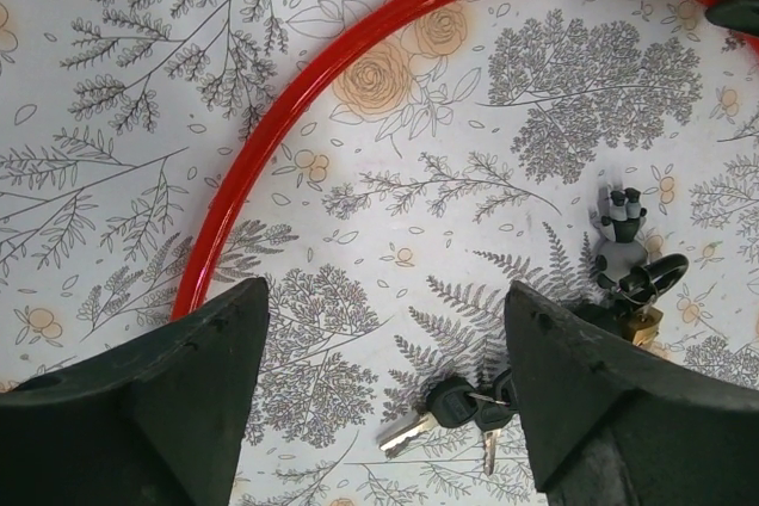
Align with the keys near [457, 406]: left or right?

right

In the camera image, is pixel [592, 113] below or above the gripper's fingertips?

above

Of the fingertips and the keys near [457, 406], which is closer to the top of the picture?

the fingertips

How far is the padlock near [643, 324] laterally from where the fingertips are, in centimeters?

15.0 cm right

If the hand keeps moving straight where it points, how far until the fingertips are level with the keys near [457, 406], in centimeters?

roughly 2.5 cm

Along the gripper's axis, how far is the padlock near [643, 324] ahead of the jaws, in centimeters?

roughly 6.5 cm

